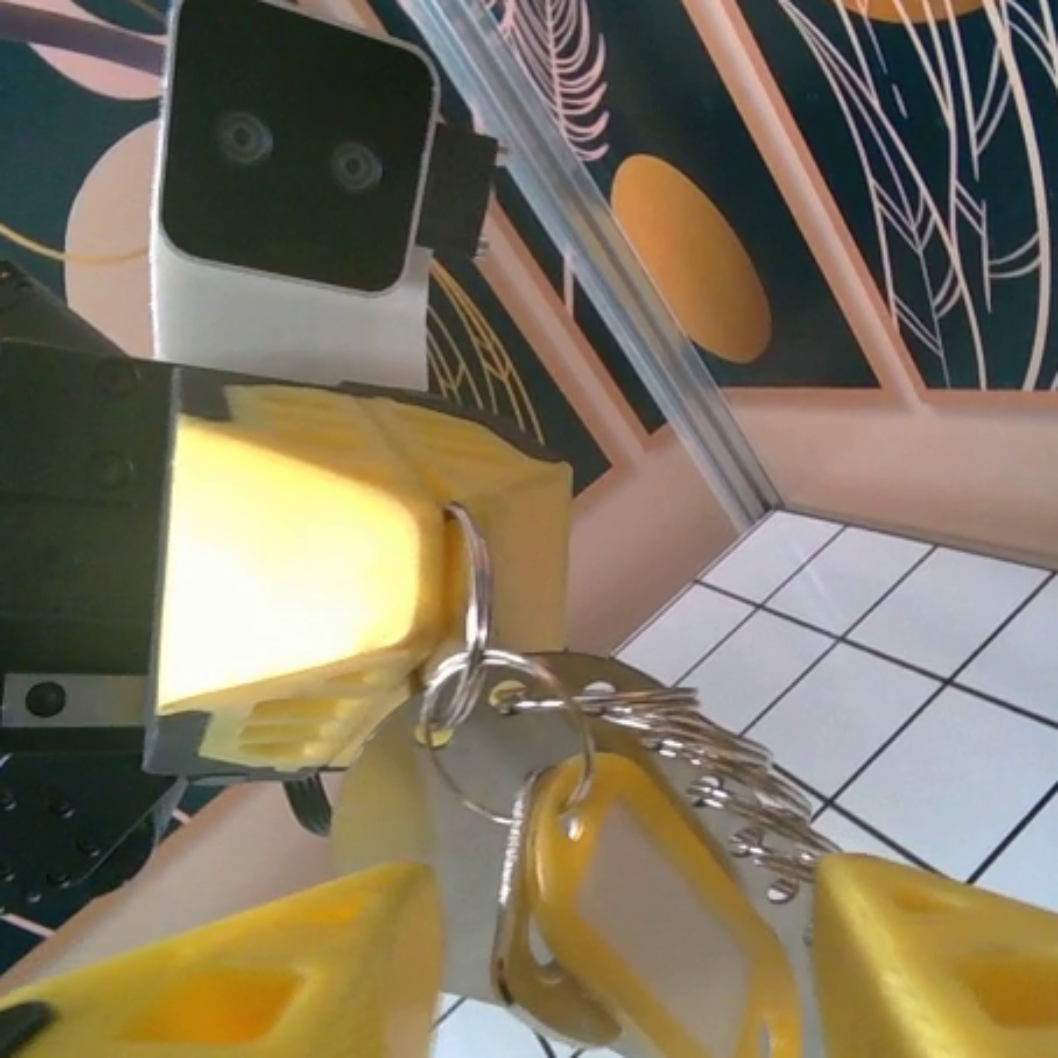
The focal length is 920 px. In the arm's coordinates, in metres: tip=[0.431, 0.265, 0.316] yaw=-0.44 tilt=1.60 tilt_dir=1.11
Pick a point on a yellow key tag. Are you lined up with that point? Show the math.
Yellow key tag: at (639, 912)
Where the gripper would land if lowered vertically: (625, 906)
Gap right in the image: about 0.003 m
Gap up in the image: about -0.003 m
Image right, in the arm's axes = (cos(yaw), sin(yaw)) = (cos(-0.44), sin(-0.44)) = (0.905, -0.426)
Image up, in the arm's axes = (-sin(yaw), cos(yaw)) = (0.426, 0.905)
Move = gap right * image right + gap up * image up = 0.003 * (0.905, -0.426) + (-0.003) * (0.426, 0.905) = (0.001, -0.004) m
Goal = tip + move = (0.431, 0.265) + (0.001, -0.004) = (0.432, 0.261) m
Length of the move = sqrt(0.001^2 + (-0.004)^2) = 0.004 m
Lined up (within 0.02 m)? 0.004 < 0.02, so yes
